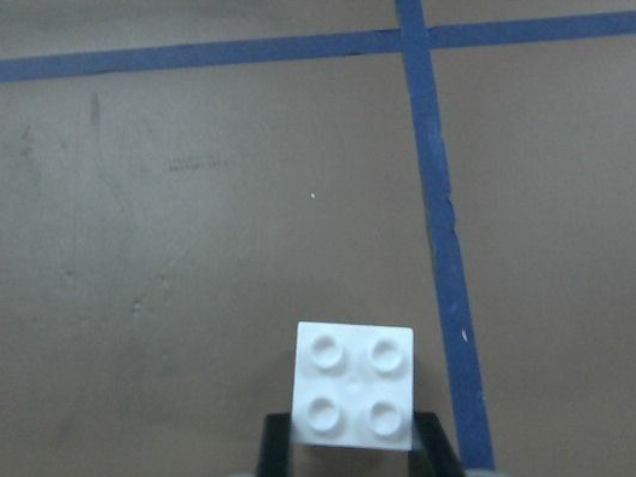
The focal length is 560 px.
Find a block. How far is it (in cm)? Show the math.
Location: (352, 379)
Edge pixels: (350, 446), (357, 325)
Apparent size = sqrt((357 - 350)^2 + (446 - 325)^2) = 121 px
Actual size: about 3.1 cm
Depth = focal length * actual size / apparent size = 560 * 3.1 / 121 = 14.3 cm
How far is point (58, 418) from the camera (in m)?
0.200
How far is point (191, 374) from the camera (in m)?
0.204
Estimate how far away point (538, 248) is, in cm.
21.0
